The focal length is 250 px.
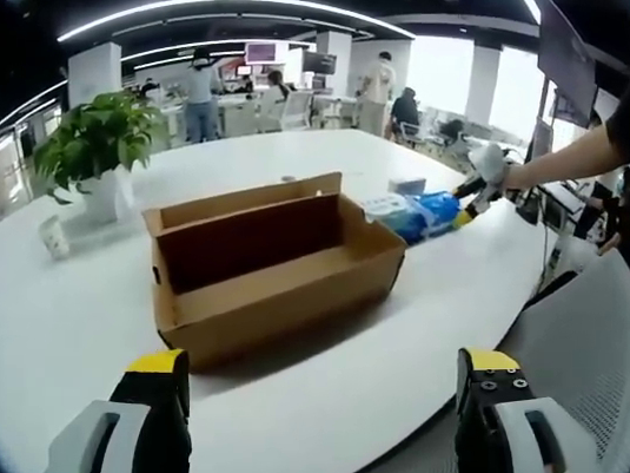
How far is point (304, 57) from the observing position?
3.095m

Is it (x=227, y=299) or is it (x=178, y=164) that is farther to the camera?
(x=178, y=164)

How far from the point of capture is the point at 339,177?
40.4 cm

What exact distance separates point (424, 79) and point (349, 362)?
614.2 cm

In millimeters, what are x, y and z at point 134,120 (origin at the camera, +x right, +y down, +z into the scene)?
(-417, -271, 421)

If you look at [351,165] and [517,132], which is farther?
[517,132]

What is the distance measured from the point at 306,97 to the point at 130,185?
2.717 meters

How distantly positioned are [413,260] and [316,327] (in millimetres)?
224

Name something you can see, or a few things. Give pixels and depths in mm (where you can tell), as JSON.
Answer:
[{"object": "potted green plant", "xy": [97, 149]}, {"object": "white round tabletop", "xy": [38, 326]}, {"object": "brown cardboard shoe box", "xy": [271, 276], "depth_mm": 363}]

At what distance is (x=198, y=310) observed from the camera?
11.73 inches

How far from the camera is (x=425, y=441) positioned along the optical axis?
173 mm

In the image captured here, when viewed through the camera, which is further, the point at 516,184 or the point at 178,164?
the point at 178,164

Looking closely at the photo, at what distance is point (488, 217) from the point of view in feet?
1.899

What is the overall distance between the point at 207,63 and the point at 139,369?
9.623ft

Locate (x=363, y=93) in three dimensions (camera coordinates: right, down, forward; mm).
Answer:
(714, -2153, 3282)

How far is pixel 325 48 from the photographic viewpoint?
16.322 ft

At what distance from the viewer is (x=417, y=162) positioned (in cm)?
90.6

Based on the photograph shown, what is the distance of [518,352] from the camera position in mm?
232
